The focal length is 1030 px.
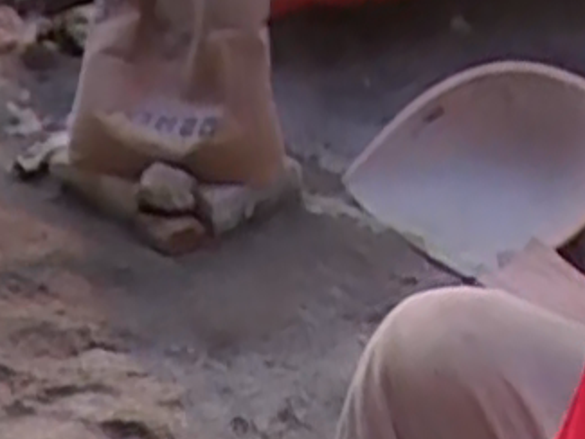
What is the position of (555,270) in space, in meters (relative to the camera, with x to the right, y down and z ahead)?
(0.379, 0.074, 1.500)

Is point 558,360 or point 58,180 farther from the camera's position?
point 58,180

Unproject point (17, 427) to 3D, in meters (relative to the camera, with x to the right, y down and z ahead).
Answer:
(-0.318, 0.240, 1.178)

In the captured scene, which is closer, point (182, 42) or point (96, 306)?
point (96, 306)

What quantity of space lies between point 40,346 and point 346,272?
1.538 feet

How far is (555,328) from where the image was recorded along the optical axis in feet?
1.81

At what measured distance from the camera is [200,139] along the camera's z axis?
5.224ft

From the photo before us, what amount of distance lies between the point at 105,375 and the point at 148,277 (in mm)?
259

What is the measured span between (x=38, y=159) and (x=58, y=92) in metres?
0.36

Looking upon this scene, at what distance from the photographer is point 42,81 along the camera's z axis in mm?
2240

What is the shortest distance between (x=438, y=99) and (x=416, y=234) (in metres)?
0.27

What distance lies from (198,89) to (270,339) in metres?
0.57

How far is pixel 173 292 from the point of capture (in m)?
1.51

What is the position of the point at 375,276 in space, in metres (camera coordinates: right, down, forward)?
(0.126, 0.086, 1.573)

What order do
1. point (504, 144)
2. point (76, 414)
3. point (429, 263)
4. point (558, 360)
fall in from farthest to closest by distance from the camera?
point (504, 144), point (429, 263), point (76, 414), point (558, 360)

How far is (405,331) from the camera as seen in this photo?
56.3 cm

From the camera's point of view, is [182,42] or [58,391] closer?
[58,391]

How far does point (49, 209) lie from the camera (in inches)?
67.35

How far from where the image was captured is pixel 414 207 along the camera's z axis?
1742 millimetres

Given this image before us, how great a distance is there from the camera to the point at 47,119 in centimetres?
201.0

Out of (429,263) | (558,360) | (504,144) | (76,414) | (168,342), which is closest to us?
(558,360)

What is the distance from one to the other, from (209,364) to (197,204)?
1.133 ft

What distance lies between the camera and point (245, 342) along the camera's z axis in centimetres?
139.3
